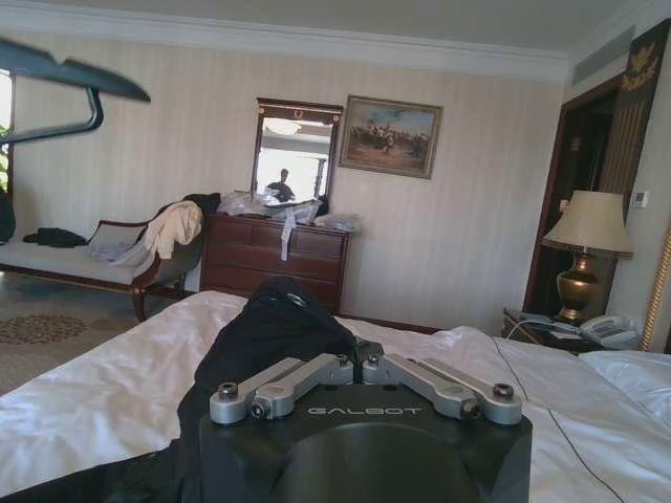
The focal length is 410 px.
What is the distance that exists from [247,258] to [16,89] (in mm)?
2896

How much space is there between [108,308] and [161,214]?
95.6cm

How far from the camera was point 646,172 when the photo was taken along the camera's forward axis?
2200 mm

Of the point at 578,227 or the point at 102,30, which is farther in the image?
the point at 102,30

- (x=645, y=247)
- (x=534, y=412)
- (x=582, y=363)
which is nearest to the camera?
(x=534, y=412)

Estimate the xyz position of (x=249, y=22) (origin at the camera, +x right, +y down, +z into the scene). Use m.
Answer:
(-0.708, -2.013, 3.526)

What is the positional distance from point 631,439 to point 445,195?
9.479 ft

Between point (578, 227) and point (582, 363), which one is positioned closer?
point (582, 363)

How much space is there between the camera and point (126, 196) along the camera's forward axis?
3.883m

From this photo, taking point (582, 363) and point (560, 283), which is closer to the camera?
point (582, 363)

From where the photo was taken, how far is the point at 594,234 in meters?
2.108

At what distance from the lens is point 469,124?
3.493 metres

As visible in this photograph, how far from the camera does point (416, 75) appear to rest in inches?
137.42

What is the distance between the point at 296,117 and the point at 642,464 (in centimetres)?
335.0

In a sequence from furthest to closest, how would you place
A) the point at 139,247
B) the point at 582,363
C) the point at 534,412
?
the point at 139,247 > the point at 582,363 > the point at 534,412

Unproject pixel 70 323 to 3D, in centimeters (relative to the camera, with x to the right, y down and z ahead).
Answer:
(-188.4, 49.7, 295.0)

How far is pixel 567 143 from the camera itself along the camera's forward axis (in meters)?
3.304

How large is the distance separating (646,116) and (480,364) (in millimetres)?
1945

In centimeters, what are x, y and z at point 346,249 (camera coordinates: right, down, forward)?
(12.4, -3.8, 323.7)

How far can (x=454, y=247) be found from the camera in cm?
363.0

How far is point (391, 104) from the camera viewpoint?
11.571 ft

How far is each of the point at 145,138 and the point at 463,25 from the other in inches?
114.39

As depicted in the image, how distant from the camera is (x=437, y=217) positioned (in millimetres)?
3613
